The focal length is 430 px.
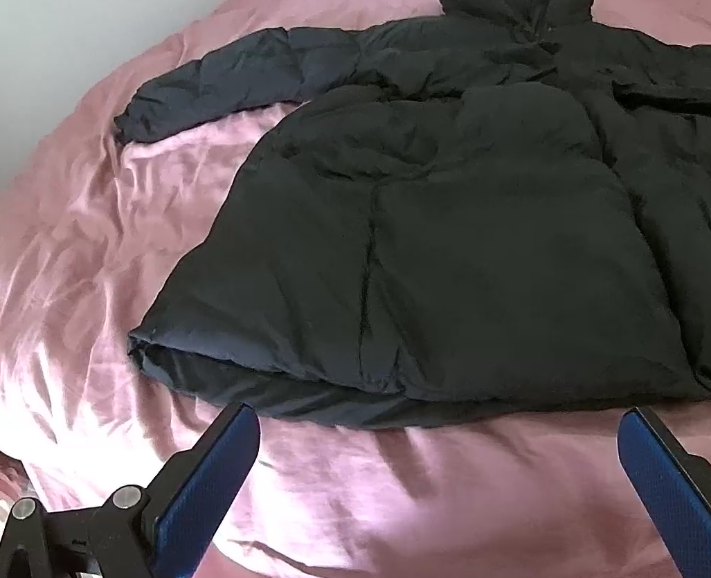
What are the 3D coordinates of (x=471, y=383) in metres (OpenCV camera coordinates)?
(0.048, 0.040, 0.173)

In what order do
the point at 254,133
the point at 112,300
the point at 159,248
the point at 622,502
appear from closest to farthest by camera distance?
the point at 622,502, the point at 112,300, the point at 159,248, the point at 254,133

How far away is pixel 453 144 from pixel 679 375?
20.7cm

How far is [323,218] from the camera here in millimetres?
240

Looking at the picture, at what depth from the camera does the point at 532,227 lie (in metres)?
0.209

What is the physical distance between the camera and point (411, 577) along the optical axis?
0.571ft

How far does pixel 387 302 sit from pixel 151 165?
0.405m

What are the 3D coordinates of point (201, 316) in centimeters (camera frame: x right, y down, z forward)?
(-7.9, 1.4, 20.8)

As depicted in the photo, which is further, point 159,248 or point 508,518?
point 159,248

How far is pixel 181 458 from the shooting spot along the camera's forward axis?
8.5 centimetres

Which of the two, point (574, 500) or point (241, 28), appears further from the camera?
point (241, 28)

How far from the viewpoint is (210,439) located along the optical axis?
92 millimetres

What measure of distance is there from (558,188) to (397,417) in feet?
0.533

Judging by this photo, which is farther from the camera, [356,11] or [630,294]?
[356,11]

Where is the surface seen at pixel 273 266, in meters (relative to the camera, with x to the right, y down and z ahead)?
(-0.042, -0.011, 0.215)

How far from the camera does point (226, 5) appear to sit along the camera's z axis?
3.660 ft

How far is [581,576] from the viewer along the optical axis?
153 millimetres

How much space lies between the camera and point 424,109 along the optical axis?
317 mm

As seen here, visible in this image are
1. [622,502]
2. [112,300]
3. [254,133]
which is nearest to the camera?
[622,502]

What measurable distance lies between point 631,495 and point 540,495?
0.047 metres

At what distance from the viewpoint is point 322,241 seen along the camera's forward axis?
22.7cm

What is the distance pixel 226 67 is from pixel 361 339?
470 mm

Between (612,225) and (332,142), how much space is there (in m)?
0.200
